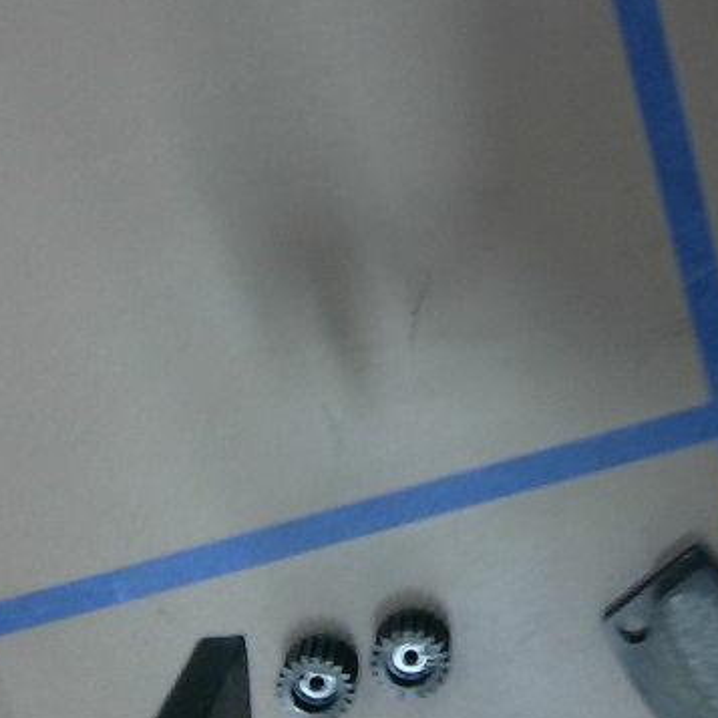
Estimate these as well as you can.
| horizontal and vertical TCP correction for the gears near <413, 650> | left: 2.5 cm and down: 4.3 cm |
